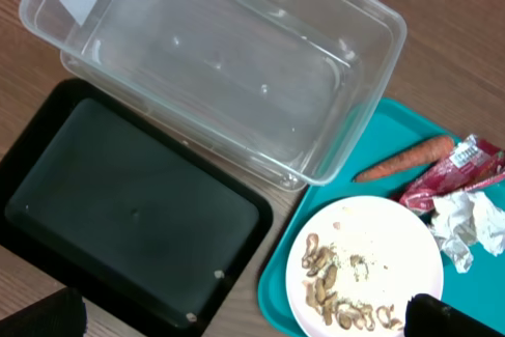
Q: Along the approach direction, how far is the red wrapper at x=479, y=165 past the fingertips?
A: Approximately 11.8in
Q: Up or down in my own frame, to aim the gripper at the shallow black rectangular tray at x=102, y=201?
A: Down
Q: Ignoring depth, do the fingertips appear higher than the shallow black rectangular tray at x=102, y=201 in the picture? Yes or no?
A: No
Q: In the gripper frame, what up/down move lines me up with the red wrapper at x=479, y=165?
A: Down: 3.1in
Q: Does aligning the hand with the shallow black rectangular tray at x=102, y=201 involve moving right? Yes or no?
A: No
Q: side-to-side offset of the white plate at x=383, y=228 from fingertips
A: Right: 6.4in
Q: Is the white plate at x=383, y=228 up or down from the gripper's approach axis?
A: Down
